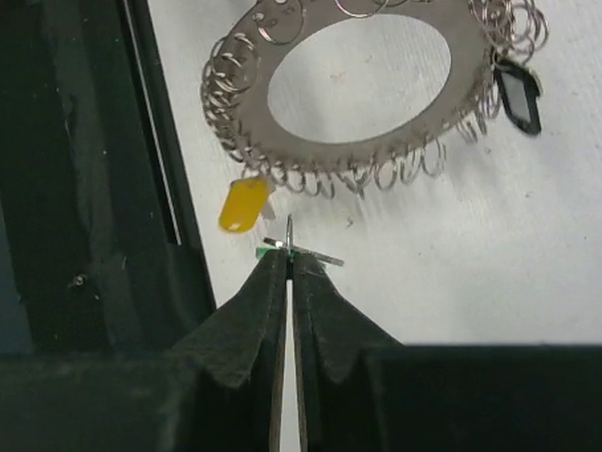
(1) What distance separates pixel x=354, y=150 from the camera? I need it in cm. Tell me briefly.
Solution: About 27.0 cm.
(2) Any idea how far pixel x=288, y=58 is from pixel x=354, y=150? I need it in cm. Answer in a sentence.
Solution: I'd say 13.3 cm.
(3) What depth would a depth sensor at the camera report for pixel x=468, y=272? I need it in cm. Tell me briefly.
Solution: Around 33.7 cm.
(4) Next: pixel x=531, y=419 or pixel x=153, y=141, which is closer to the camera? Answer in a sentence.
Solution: Pixel x=531, y=419 is closer to the camera.
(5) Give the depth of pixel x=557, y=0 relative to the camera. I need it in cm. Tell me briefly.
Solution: Somewhere near 33.2 cm.
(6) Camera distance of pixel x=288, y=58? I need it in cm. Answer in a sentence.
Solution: Its depth is about 36.9 cm.
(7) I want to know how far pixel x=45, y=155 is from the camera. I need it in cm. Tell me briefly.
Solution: Looks like 40.7 cm.
